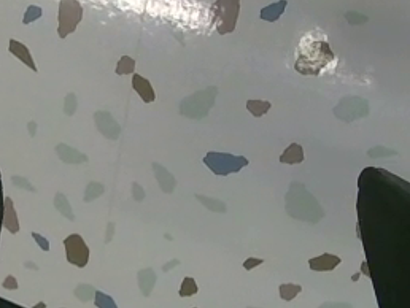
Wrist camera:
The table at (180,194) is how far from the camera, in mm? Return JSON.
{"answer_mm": 287}

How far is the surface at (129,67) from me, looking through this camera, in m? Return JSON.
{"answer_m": 0.271}

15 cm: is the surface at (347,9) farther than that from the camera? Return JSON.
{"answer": true}

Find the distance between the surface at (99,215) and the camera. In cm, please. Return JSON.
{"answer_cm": 30.6}

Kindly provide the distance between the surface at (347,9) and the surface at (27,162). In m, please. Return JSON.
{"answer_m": 0.170}

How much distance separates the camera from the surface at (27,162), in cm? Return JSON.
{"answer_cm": 30.8}

